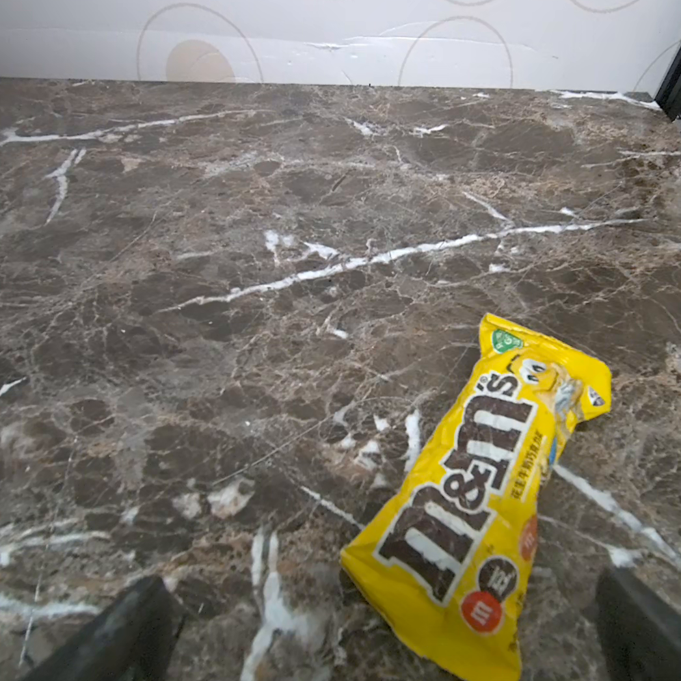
- Lateral offset direction of the yellow candy bag near column 478, row 499 relative to the TCP: left or right?
- right
- How far ahead of your fingertips is the yellow candy bag near column 478, row 499, counting only the way the gripper faces?
- 1.8 inches
